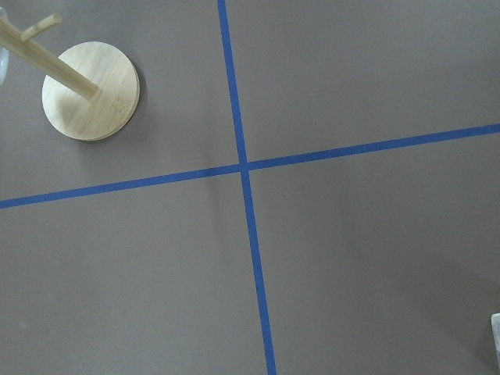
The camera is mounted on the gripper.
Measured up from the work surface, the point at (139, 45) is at 0.0cm.
